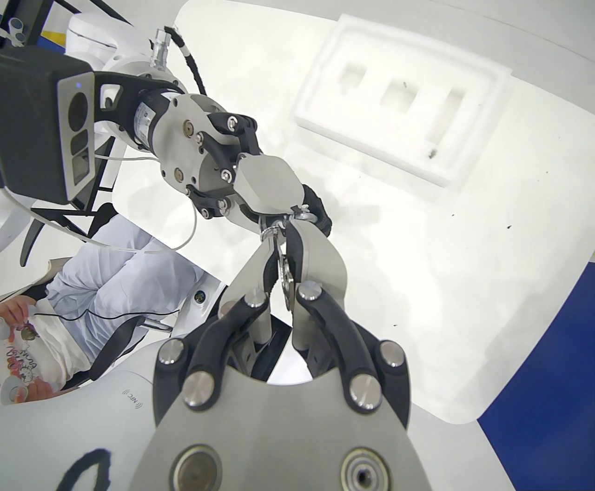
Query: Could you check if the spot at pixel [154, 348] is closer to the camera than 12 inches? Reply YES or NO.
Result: NO.
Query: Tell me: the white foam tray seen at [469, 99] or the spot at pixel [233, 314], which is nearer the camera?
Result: The spot at pixel [233, 314].
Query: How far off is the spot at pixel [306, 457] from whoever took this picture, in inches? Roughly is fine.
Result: Around 2 inches.
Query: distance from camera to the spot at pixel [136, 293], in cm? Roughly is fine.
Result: Around 66 centimeters.
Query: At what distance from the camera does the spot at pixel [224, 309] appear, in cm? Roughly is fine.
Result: Around 8 centimeters.
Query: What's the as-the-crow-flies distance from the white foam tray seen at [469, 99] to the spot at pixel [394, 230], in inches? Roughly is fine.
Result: Around 10 inches.
